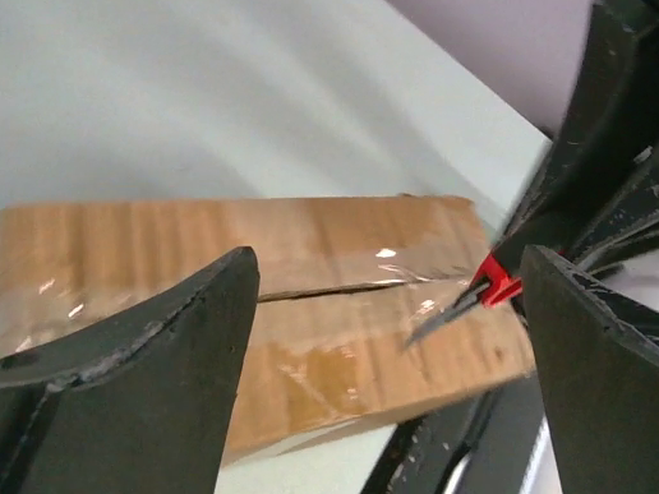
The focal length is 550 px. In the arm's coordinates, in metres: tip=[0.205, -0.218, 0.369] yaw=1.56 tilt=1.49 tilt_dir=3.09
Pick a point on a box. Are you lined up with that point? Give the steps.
Box: pixel (368, 261)
Going straight down, the gripper lands at: (188, 453)
Gap right in the image: about 0.059 m
Gap up in the image: about 0.081 m
Image right, in the arm's axes = (cos(yaw), sin(yaw)) = (cos(1.56), sin(1.56)) = (0.011, 1.000)
Image up, in the arm's axes = (-sin(yaw), cos(yaw)) = (-1.000, 0.011)
Move = gap right * image right + gap up * image up = 0.059 * (0.011, 1.000) + 0.081 * (-1.000, 0.011) = (-0.080, 0.060) m
Target = tip + move = (0.205, -0.218) + (-0.080, 0.060) = (0.125, -0.158) m
Length of the move = sqrt((-0.080)^2 + 0.060^2) = 0.100 m
Lined up (within 0.02 m)? 0.100 >= 0.02, so no
